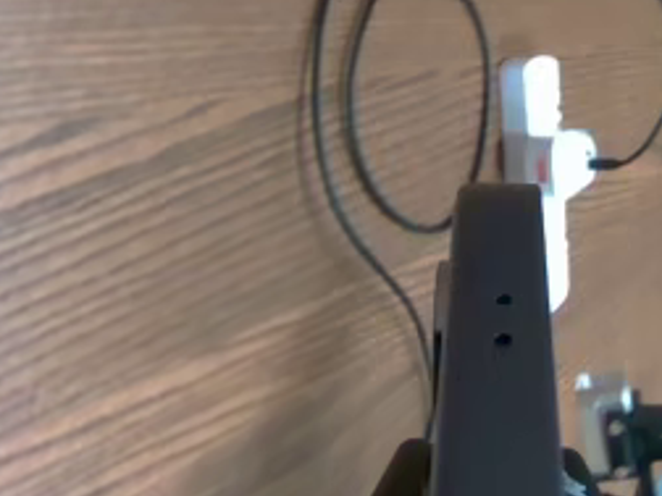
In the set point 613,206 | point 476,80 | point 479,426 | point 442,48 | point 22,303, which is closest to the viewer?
point 479,426

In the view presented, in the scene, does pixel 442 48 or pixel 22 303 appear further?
pixel 442 48

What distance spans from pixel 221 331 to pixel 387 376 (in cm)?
14.8

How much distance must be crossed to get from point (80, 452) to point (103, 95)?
15.0 centimetres

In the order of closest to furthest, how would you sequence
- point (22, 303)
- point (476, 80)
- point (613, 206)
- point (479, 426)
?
point (479, 426), point (22, 303), point (476, 80), point (613, 206)

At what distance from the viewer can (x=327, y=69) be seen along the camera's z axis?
48.5 centimetres

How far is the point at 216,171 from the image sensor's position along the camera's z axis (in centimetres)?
43.3

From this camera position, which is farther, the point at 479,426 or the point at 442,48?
the point at 442,48

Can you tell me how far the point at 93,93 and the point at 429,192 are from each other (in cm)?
25.9

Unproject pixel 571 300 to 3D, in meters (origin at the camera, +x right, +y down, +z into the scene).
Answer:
(0.221, 0.049, 0.765)

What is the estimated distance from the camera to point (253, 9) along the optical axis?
440 millimetres

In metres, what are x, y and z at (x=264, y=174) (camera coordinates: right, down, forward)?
(-0.032, -0.039, 0.458)

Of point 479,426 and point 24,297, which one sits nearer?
point 479,426

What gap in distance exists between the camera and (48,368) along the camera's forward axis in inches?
14.83

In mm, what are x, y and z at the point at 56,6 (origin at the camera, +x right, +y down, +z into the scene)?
(-107, -97, 361)

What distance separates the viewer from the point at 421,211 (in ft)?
1.869

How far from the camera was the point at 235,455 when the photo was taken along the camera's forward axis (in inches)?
18.19

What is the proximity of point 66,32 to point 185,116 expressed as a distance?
68 millimetres

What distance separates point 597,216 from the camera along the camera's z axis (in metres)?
0.801

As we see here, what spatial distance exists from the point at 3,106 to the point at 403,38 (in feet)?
0.862

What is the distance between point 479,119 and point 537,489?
561mm

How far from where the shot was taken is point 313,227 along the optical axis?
491 mm

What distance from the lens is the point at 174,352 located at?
425mm
